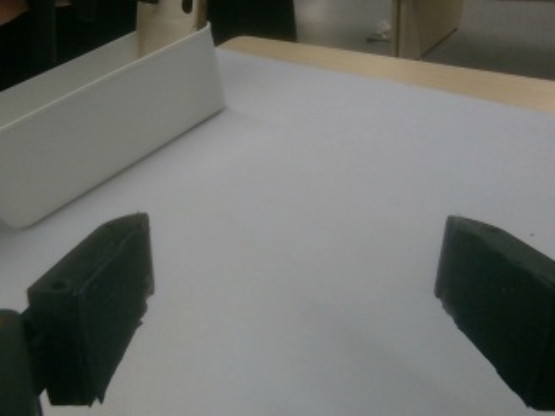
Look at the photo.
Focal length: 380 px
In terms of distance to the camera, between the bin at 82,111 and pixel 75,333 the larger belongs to the bin at 82,111.
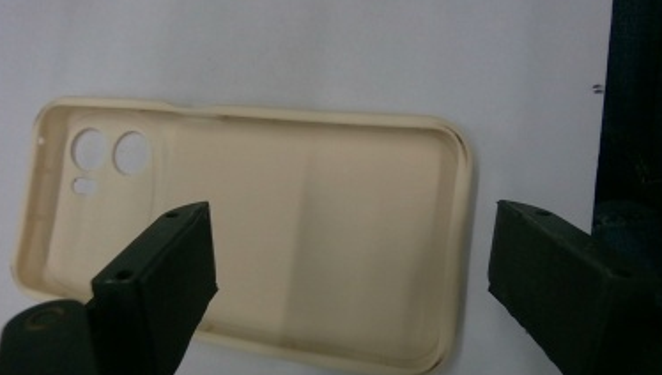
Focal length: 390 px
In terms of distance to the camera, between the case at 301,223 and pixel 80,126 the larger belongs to pixel 80,126.
